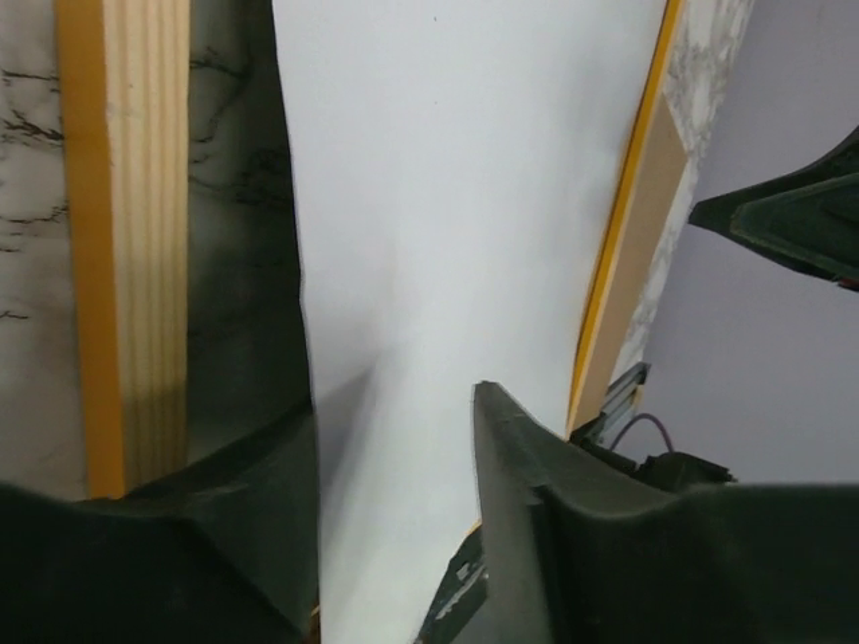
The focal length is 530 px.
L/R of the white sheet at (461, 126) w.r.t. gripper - right
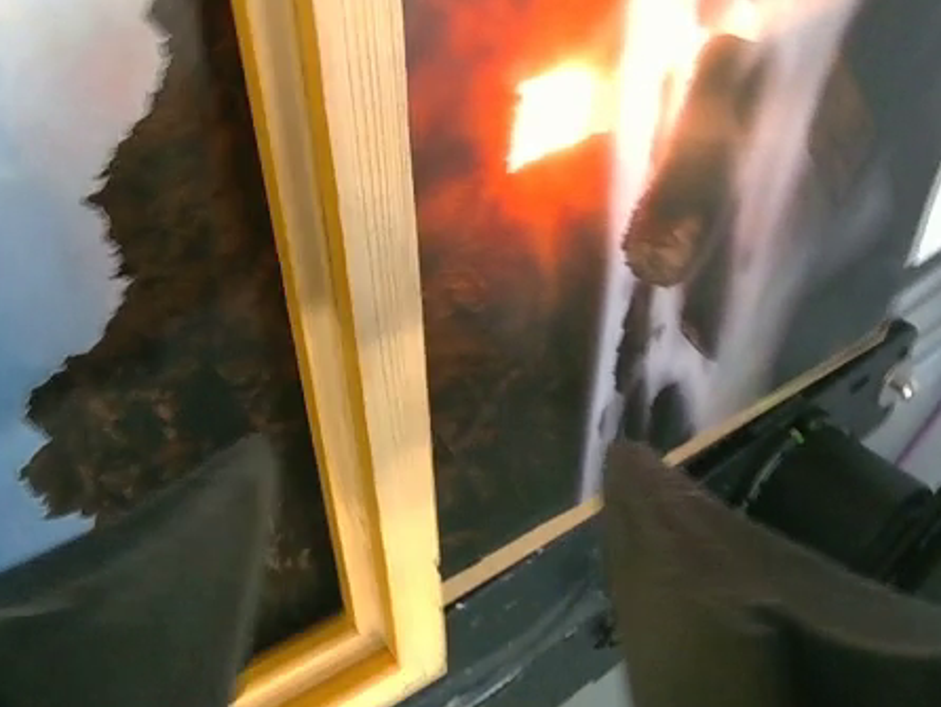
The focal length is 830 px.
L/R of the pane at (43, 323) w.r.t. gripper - left
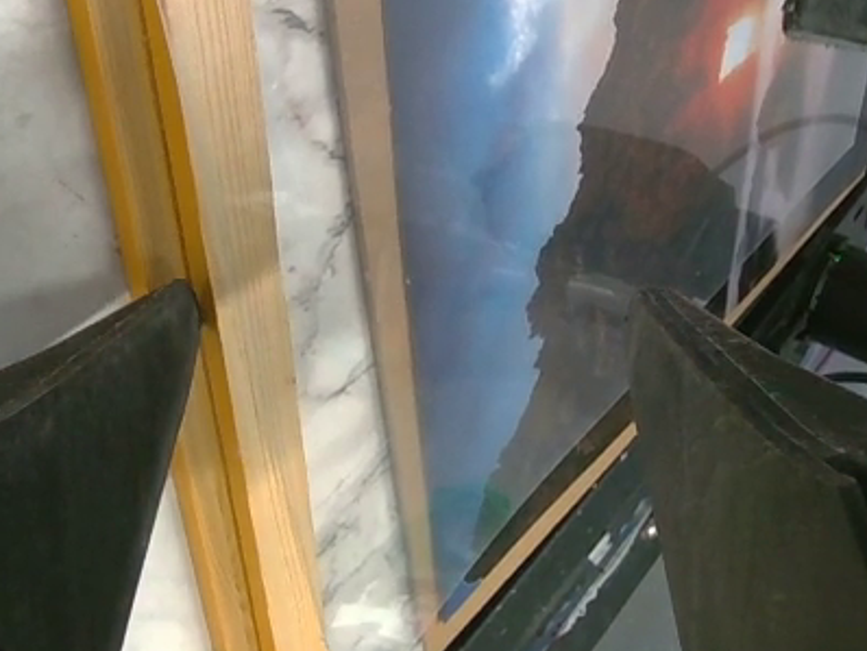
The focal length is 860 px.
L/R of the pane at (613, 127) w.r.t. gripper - right
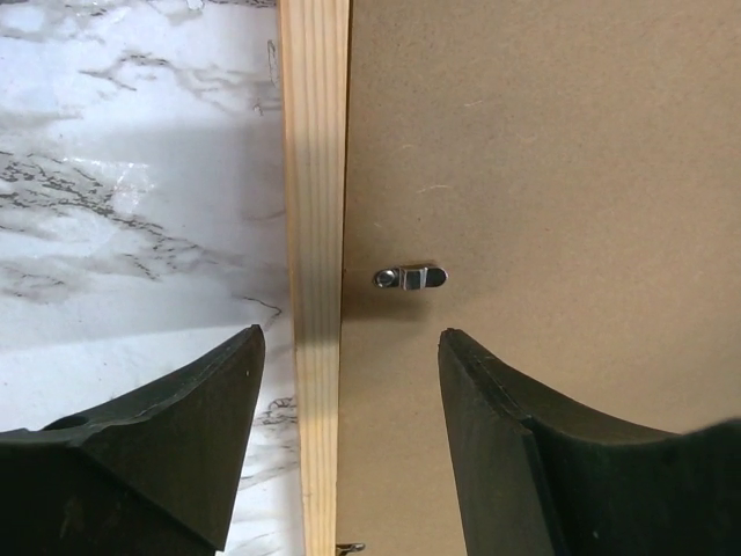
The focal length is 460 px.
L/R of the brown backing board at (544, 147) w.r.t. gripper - right
